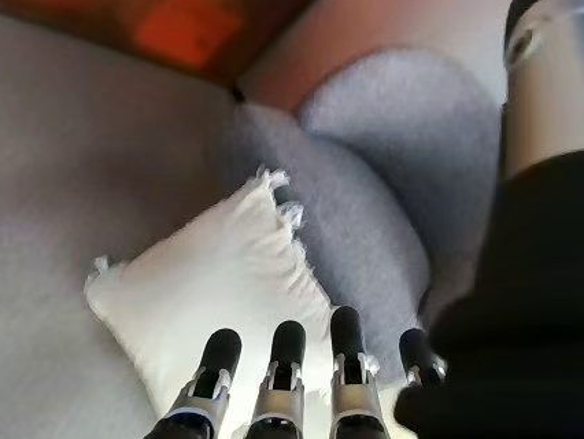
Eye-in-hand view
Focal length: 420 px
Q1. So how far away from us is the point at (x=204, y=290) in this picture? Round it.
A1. 0.7 m

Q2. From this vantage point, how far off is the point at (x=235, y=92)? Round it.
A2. 1.7 m

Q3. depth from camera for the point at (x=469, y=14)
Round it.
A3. 1.3 m

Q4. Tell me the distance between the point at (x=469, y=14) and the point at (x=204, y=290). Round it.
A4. 1.1 m

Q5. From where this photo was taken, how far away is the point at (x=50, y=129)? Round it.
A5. 0.9 m

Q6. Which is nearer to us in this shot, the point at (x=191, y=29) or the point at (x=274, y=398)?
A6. the point at (x=274, y=398)

